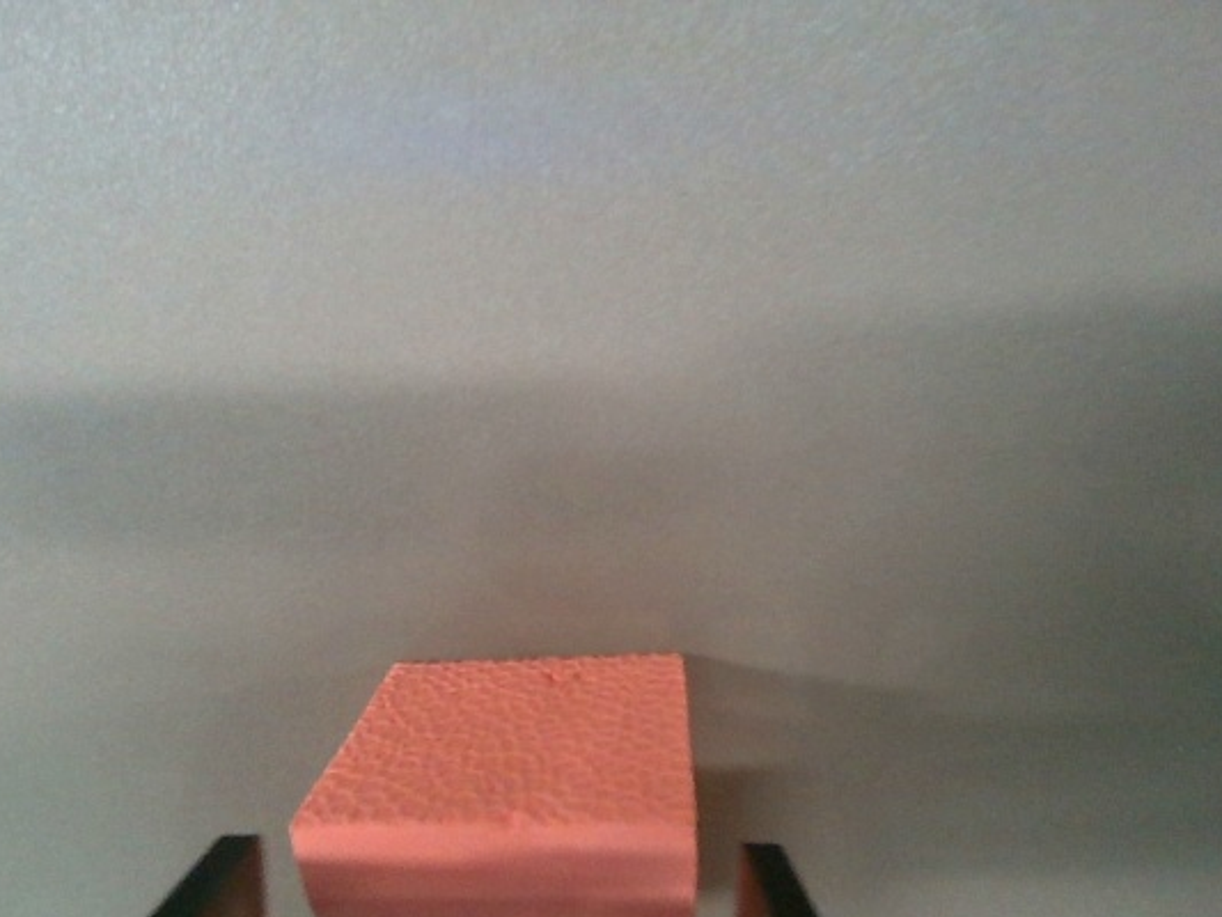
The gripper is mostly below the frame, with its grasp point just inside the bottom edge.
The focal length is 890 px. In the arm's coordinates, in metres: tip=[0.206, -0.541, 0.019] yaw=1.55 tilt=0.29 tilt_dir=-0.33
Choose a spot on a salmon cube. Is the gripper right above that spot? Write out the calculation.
Salmon cube: pixel (507, 883)
Spot straight below the gripper: (501, 896)
Gap right in the picture ~ 0.006 m
Gap up in the picture ~ 0.029 m
Picture right, in the arm's axes = (cos(yaw), sin(yaw)) = (cos(1.55), sin(1.55)) = (0.021, 1.000)
Picture up, in the arm's axes = (-sin(yaw), cos(yaw)) = (-1.000, 0.021)
Move = gap right * picture right + gap up * picture up = 0.006 * (0.021, 1.000) + 0.029 * (-1.000, 0.021) = (-0.029, 0.007) m
New position = tip + move = (0.206, -0.541) + (-0.029, 0.007) = (0.177, -0.534) m
Distance to move = sqrt((-0.029)**2 + 0.007**2) = 0.030 m
Lined up (within 0.02 m)? 0.030 >= 0.02, so no
